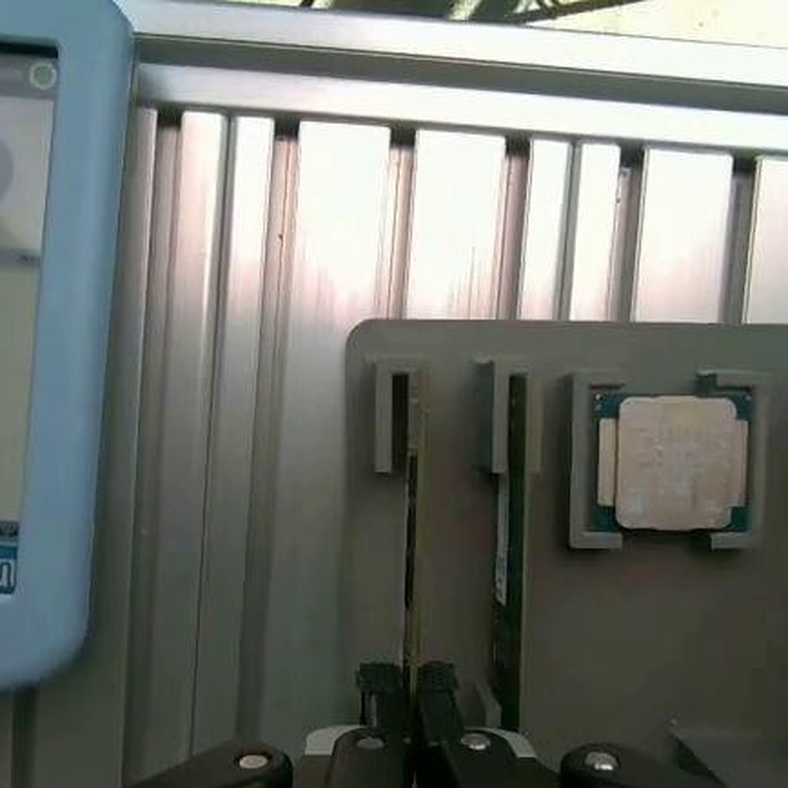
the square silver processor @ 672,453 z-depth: 23.1 cm
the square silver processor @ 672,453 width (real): 4.8 cm
